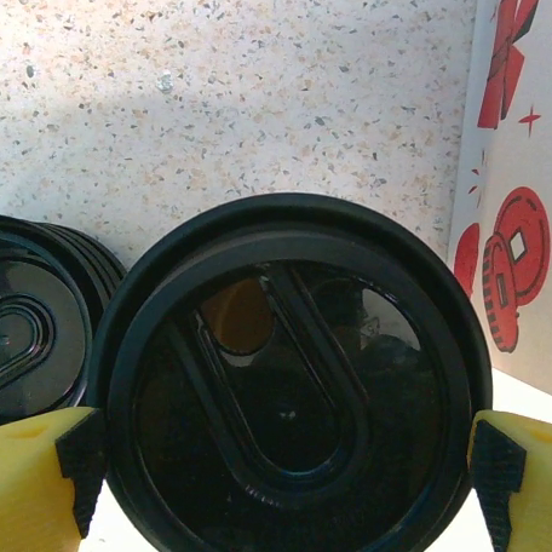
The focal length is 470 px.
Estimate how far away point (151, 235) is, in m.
0.214
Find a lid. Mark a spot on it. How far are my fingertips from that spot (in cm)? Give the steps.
Where the fingertips would meet: at (284, 433), depth: about 9.3 cm
Lid: at (291, 375), depth: about 9.5 cm
Ahead = object depth - fingertip depth = 9.5 - 9.3 = 0.2 cm
Right of the fingertips: about 0.1 cm
Down from the fingertips: about -1.1 cm
Distance = sqrt(ahead^2 + right^2 + down^2) = sqrt(0.2^2 + 0.1^2 + (-1.1)^2) = 1.1 cm
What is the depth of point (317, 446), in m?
0.096
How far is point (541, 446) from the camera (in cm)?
7.3
